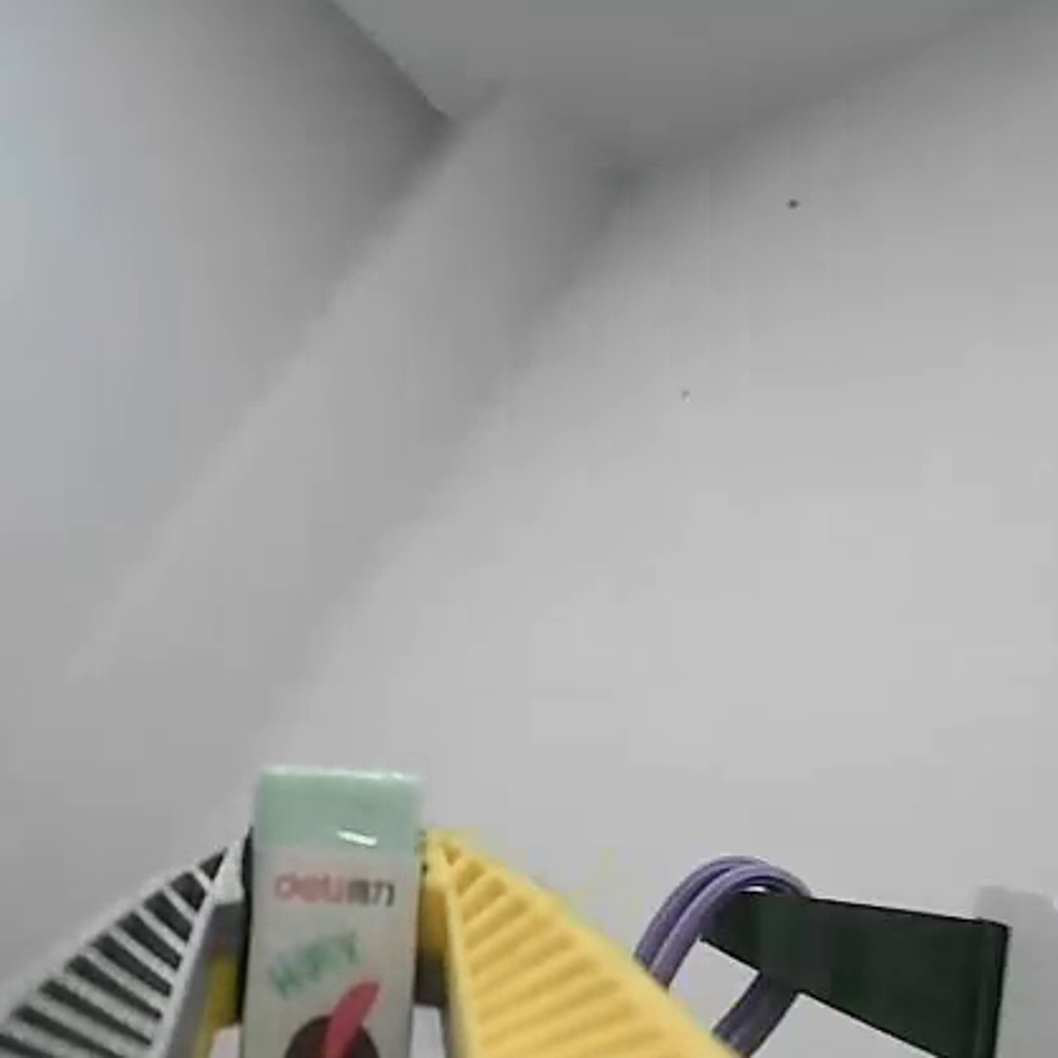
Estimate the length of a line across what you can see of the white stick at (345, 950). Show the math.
Actual size ≈ 2.0 cm
Edge pixels: (246, 945), (414, 955)
Size in the image = sqrt((414 - 246)^2 + (955 - 945)^2) = 168 px
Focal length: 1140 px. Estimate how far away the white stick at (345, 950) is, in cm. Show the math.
Depth = focal length * actual size / size in the image = 1140 * 2.0 / 168 = 13.6 cm
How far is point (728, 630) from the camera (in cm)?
113.3
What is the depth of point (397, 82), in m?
2.264
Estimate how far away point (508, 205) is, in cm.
208.3
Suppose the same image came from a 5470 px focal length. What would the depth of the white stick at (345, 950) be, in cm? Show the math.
Depth = focal length * actual size / size in the image = 5470 * 2.0 / 168 = 65.1 cm
